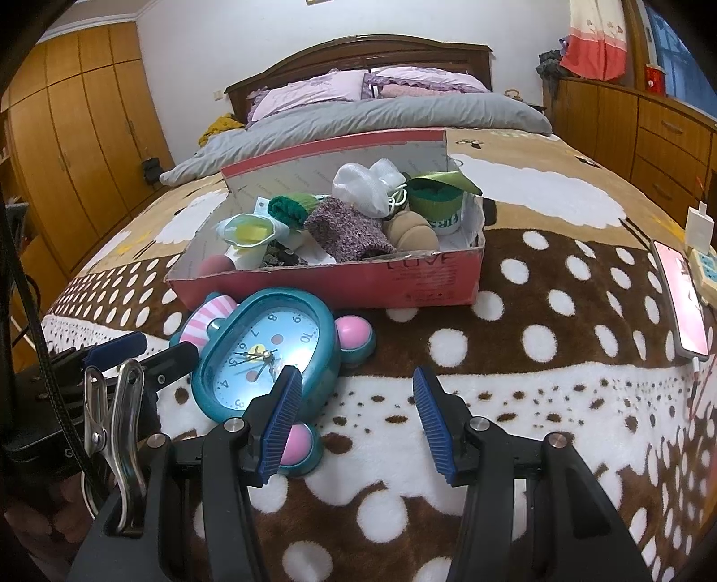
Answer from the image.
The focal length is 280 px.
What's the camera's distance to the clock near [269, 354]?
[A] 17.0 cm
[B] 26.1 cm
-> A
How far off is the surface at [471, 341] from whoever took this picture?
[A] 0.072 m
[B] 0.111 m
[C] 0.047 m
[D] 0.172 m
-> D
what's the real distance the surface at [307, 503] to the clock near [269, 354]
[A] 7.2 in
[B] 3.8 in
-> B
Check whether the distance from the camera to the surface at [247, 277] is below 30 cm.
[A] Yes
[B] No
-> A
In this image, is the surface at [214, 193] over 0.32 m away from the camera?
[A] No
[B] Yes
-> B
